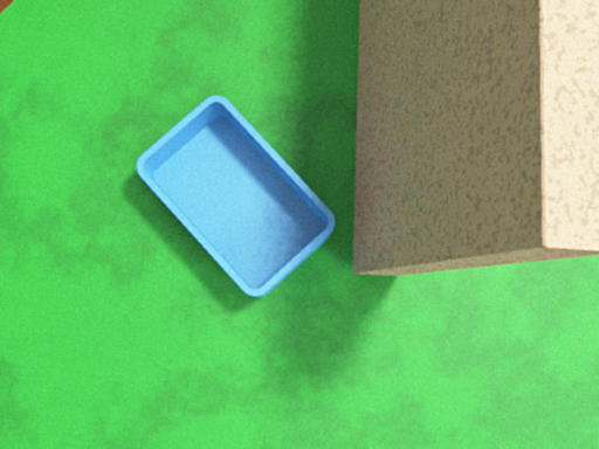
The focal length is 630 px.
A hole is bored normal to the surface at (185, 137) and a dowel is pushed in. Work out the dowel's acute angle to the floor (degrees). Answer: 1
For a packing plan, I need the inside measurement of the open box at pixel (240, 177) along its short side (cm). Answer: 4.2
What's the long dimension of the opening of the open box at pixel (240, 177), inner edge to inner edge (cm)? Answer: 7.0
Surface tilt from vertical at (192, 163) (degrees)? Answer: 90
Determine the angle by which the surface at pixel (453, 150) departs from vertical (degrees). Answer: 12
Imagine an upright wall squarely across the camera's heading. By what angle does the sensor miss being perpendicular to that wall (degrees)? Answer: 7
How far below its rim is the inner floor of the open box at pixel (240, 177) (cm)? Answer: 1.9
